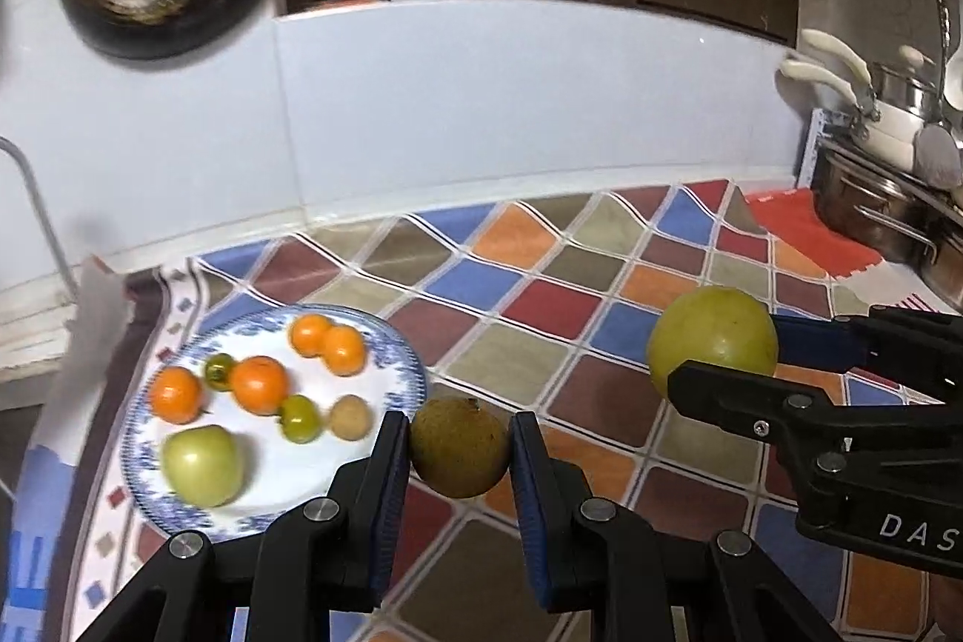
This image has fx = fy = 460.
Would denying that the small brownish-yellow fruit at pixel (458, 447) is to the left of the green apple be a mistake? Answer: No
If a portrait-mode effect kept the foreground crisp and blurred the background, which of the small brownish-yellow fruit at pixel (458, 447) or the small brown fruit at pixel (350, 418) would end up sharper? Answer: The small brownish-yellow fruit
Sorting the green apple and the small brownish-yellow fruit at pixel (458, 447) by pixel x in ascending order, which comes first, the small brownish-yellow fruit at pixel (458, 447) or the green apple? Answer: The green apple
